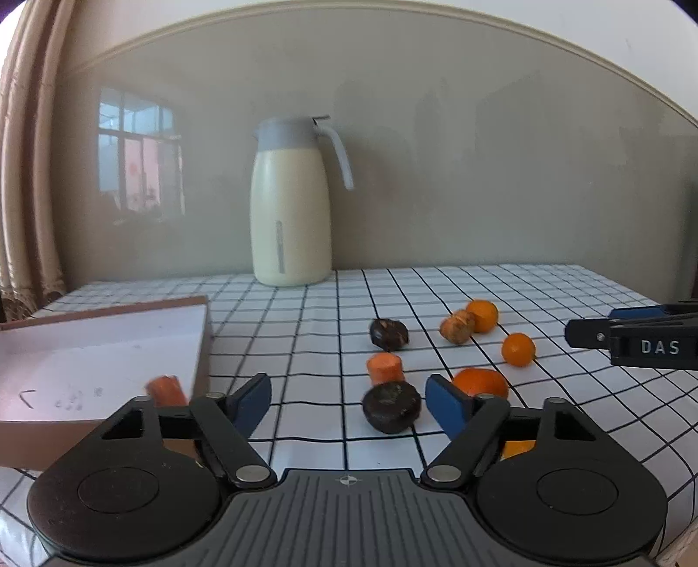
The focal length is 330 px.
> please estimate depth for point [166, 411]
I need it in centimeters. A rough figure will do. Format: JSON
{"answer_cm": 8}
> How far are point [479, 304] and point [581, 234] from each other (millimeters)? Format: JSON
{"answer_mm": 523}
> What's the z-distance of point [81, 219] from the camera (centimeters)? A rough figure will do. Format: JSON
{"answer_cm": 54}
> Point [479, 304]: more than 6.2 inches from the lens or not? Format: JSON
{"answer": true}
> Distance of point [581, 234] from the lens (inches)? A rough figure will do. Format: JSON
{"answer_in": 24}
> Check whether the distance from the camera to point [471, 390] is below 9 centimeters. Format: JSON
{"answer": false}
